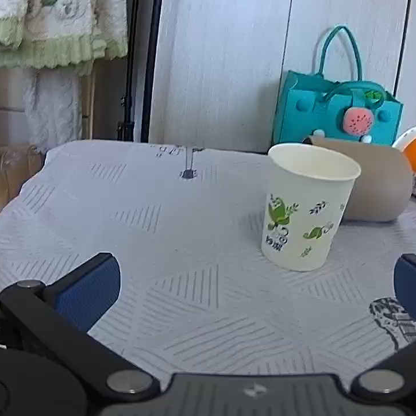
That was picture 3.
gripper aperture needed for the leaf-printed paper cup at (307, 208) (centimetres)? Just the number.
5.6
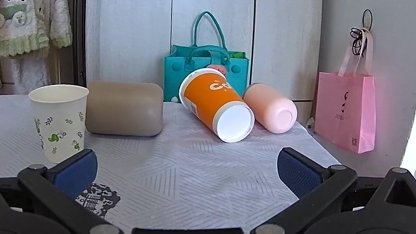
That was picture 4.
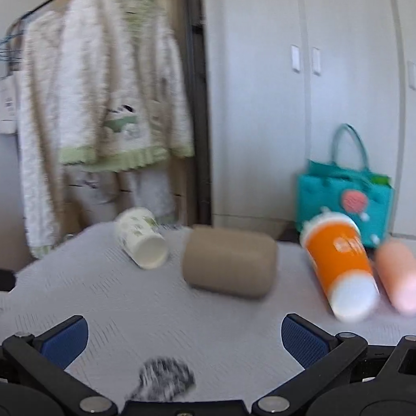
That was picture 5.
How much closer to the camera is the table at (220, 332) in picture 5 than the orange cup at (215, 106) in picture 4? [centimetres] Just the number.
8.7
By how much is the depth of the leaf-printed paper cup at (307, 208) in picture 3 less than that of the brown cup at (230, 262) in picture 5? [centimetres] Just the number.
4.5
